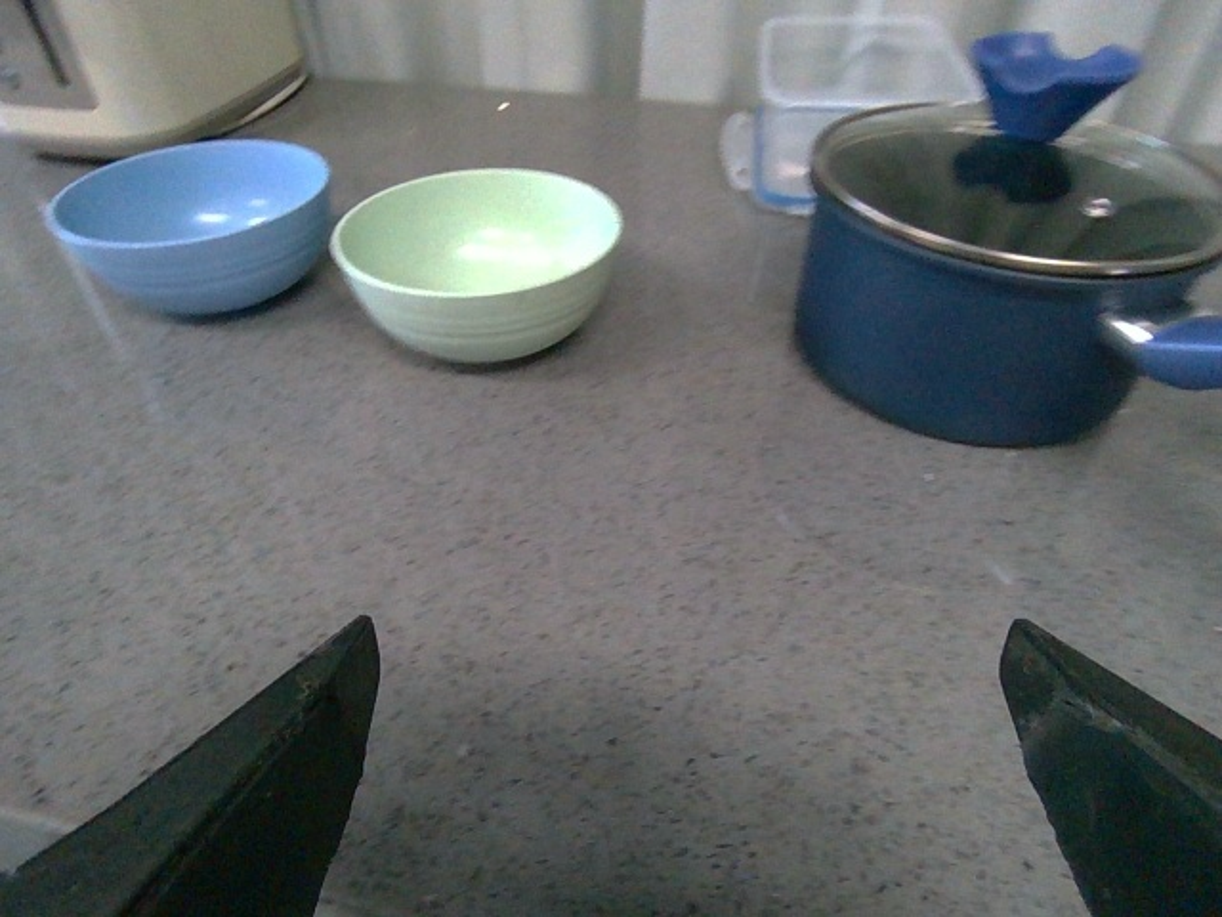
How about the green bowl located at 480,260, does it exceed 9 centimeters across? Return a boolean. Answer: true
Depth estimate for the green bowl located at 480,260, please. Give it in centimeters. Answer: 41
